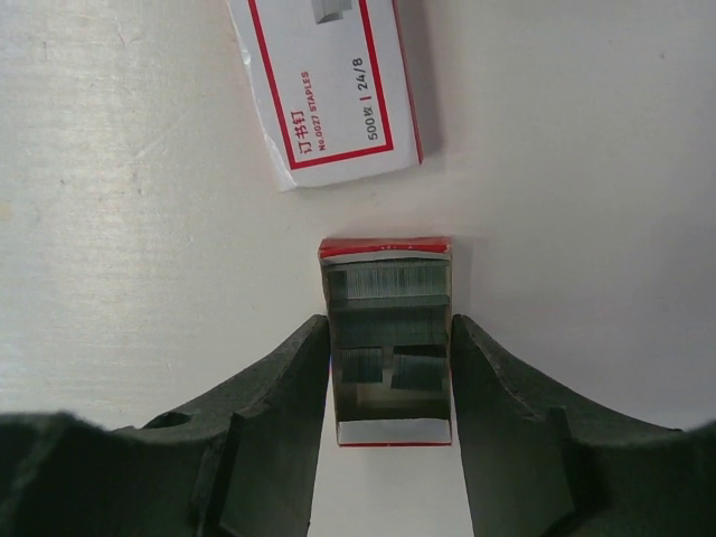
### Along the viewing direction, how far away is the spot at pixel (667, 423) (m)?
Estimated at 0.160 meters.

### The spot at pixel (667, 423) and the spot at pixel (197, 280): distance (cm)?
Around 16.5 centimeters, point to point.

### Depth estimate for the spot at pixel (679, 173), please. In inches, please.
It's 5.1 inches away.

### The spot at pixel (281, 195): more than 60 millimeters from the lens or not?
Yep

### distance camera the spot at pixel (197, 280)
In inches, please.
5.9 inches, roughly.

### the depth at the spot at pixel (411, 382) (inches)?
I'd say 5.8 inches.

